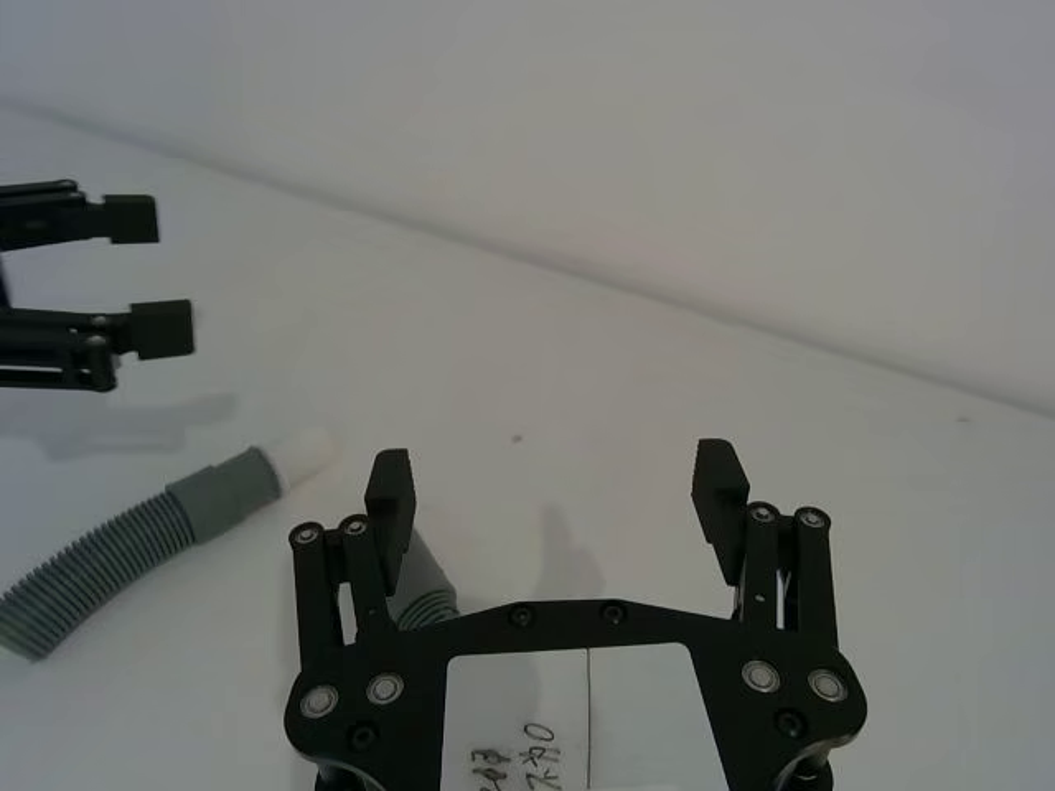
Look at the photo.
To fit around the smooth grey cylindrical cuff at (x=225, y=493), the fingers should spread 0.026 meters.
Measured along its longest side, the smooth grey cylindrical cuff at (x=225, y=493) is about 0.040 meters.
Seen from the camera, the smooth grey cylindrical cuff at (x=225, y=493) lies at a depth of 0.268 meters.
